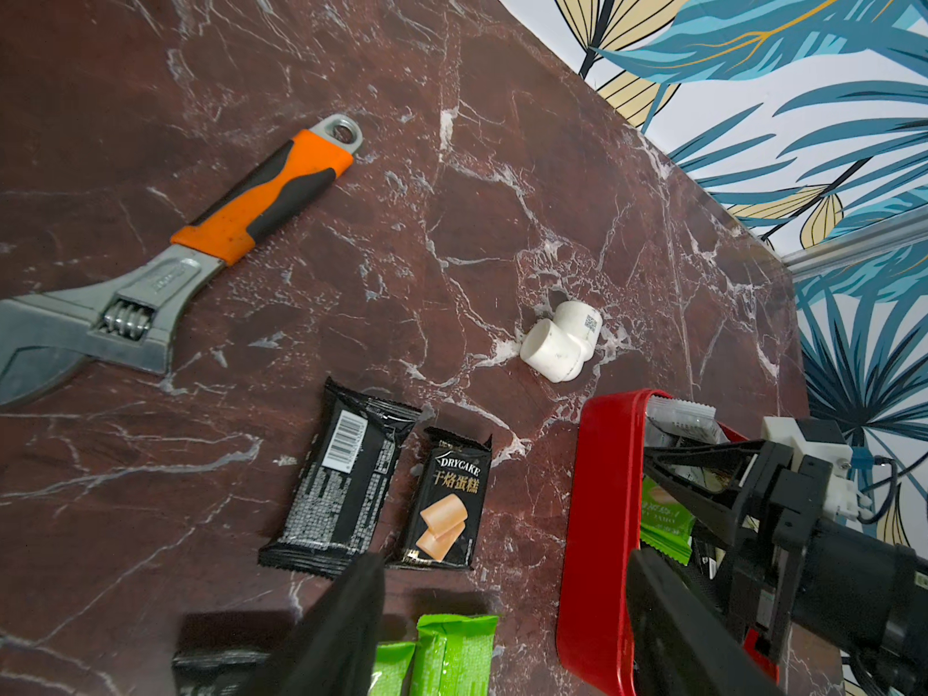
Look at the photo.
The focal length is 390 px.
1. For a person standing where the camera is and facing the same way, which hand, left or right, is nearer to the orange-handled wrench located at (130,289)?
left
2. If someone accidentally deleted half the image and the orange-handled wrench located at (130,289) vanished, which half went, right or left?
left
3. If they were exactly equal in size, which would fill less of the frame: the white pipe elbow located at (564,344) or the orange-handled wrench located at (130,289)?
the white pipe elbow
